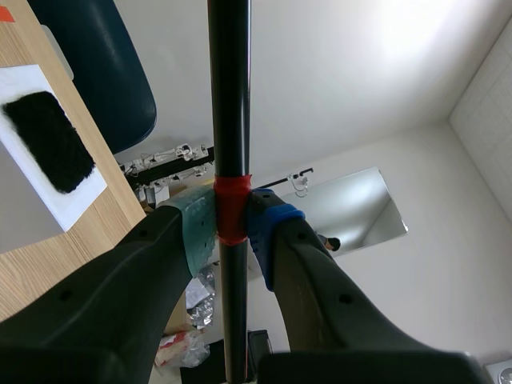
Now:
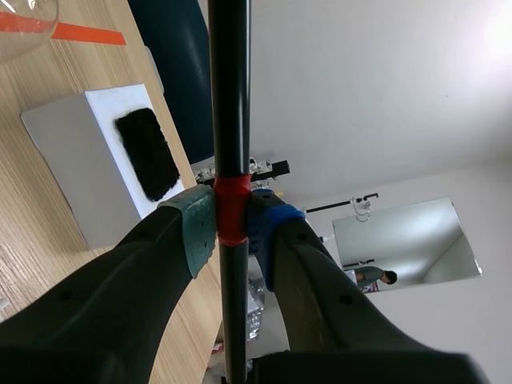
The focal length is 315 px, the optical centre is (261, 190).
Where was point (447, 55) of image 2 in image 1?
[364, 32]
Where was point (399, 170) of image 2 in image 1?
[331, 145]
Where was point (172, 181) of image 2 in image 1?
[86, 170]
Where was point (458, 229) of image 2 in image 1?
[386, 194]
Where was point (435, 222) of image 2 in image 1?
[367, 191]
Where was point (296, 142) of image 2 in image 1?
hidden
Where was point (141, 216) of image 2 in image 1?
[50, 209]
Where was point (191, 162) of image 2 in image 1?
[115, 151]
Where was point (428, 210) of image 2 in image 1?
[360, 179]
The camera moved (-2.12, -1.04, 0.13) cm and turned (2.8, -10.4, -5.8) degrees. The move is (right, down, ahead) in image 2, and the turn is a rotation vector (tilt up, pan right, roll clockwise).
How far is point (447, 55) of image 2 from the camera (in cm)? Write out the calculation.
Match in image 1: (364, 32)
Lens distortion: small
With the camera's turn undone = (364, 32) rotated by (-2.8, 10.4, 5.8) degrees = (445, 53)
Disparity in x = 445 - 447 = -2 px, too small to triangulate
Depth ≈ 160.5 cm
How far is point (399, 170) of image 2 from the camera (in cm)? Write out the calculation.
Match in image 1: (331, 145)
Lens distortion: small
With the camera's turn undone = (331, 145) rotated by (-2.8, 10.4, 5.8) degrees = (397, 169)
Disparity in x = 397 - 399 = -2 px, too small to triangulate
Depth ≈ 263.5 cm
